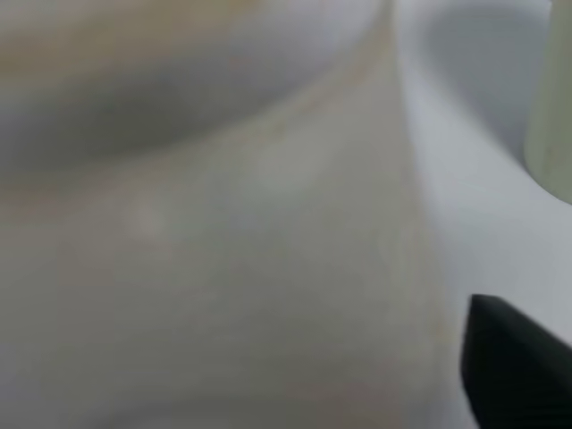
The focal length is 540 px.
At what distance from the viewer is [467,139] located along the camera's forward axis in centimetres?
17.6

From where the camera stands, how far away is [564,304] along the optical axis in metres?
0.136

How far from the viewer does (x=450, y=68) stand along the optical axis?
20.5 cm

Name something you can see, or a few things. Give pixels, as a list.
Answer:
- bottle [224, 269]

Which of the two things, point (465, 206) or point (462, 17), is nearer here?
point (465, 206)

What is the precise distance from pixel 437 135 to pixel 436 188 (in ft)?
0.080

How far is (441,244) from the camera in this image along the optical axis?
15.2 cm

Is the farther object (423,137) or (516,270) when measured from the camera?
(423,137)

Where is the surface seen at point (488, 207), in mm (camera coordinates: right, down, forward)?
(59, -3, 157)

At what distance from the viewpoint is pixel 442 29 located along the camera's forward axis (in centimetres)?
22.4

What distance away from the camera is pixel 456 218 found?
0.512 feet

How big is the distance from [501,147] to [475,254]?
0.144ft

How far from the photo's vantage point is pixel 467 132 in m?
0.179

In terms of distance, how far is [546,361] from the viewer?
0.334 feet

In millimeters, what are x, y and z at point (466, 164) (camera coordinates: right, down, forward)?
(57, -17, 169)

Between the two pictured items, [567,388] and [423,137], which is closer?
[567,388]
